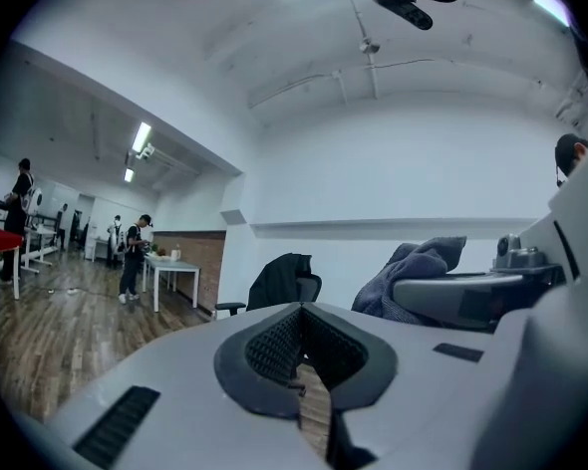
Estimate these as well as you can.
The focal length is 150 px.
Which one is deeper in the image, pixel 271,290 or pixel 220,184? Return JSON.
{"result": "pixel 220,184"}
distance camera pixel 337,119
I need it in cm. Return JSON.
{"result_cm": 149}
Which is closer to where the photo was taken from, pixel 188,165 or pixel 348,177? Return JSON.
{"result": "pixel 348,177"}
